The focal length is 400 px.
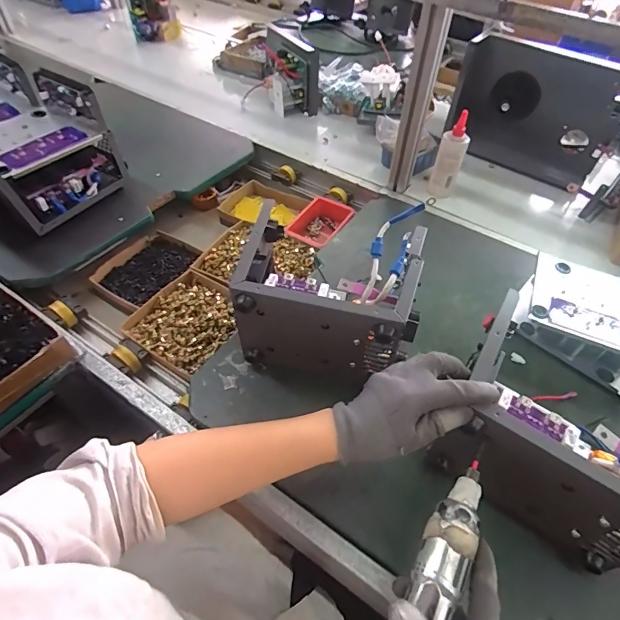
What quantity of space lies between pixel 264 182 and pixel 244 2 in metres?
1.567

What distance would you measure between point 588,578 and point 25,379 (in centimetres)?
69.6

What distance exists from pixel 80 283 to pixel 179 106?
665 millimetres

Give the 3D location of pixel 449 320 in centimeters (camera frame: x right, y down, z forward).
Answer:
(22.4, 1.6, 62.3)

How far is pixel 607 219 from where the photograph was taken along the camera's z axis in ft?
2.641

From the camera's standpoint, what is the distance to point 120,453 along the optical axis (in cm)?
37.5

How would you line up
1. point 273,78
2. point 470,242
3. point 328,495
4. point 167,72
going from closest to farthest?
point 328,495
point 470,242
point 273,78
point 167,72

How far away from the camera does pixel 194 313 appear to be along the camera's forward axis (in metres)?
0.673

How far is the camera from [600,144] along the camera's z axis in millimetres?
841

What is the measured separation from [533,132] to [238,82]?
87.6 cm

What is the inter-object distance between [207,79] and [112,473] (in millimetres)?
1216

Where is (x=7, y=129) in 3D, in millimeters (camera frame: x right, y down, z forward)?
(-537, -322, 719)

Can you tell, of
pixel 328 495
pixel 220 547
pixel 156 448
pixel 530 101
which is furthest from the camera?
pixel 530 101

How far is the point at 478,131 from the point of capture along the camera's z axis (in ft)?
3.045

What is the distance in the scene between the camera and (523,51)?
32.37 inches

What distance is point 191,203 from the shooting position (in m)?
0.903

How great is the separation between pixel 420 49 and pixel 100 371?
0.715m

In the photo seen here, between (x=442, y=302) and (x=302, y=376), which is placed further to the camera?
(x=442, y=302)

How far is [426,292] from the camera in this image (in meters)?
0.648

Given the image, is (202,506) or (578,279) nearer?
(202,506)

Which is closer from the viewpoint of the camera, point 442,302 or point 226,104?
point 442,302

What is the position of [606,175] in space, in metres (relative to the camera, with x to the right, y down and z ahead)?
(0.757, -0.343, 0.955)

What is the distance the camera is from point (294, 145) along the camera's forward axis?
3.261ft
